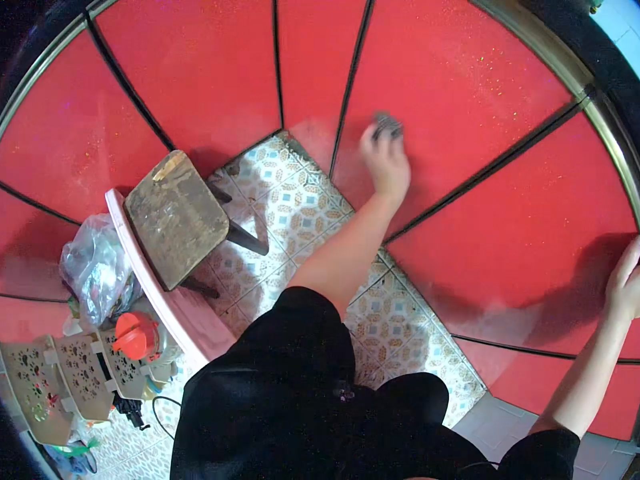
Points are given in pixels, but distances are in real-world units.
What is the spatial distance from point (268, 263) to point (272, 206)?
8.14 inches

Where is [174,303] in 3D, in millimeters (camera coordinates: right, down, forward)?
(-328, 138, 463)

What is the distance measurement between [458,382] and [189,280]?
1.133 meters

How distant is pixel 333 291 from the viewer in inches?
12.75

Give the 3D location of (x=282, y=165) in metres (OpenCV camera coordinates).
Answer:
(-0.150, -0.287, 0.913)

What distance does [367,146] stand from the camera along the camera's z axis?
39.8cm

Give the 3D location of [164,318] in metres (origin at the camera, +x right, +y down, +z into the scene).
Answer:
(-0.309, 0.150, 0.394)

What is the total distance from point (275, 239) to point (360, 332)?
44.3 cm

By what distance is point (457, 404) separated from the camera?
745 mm

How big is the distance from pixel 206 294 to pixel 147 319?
32.7 cm

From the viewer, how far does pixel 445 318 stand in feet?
2.523

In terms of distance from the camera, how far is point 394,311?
831 millimetres

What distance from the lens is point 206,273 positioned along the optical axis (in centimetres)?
82.1

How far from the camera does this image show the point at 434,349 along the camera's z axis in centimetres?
79.9

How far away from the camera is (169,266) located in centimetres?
45.8

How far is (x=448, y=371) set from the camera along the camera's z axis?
776 mm

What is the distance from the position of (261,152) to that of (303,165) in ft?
0.592
